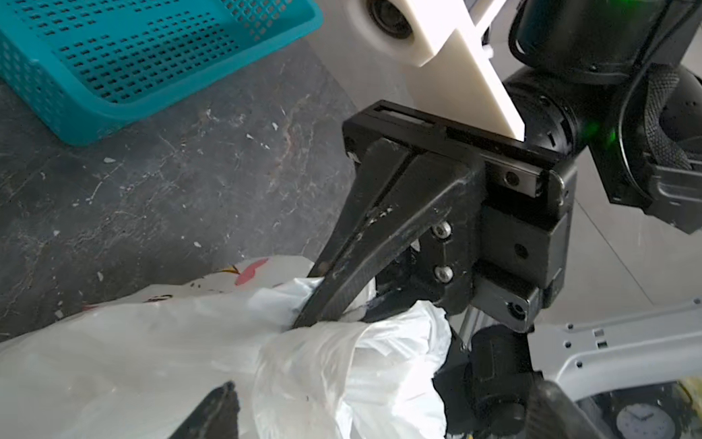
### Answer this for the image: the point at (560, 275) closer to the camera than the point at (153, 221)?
Yep

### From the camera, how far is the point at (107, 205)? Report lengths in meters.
0.406

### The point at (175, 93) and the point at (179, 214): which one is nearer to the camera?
point at (175, 93)

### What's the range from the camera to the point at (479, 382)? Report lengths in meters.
0.459

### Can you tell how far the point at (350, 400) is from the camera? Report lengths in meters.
0.148

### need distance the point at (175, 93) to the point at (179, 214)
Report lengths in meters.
0.122

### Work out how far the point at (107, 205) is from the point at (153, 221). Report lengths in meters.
0.040

